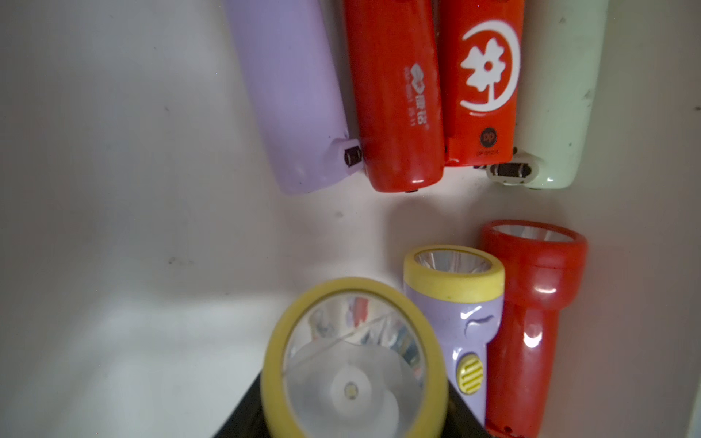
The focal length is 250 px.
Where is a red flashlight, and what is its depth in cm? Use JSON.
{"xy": [390, 28], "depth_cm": 8.9}
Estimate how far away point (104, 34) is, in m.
0.102
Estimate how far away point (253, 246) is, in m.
0.125
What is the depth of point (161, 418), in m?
0.129
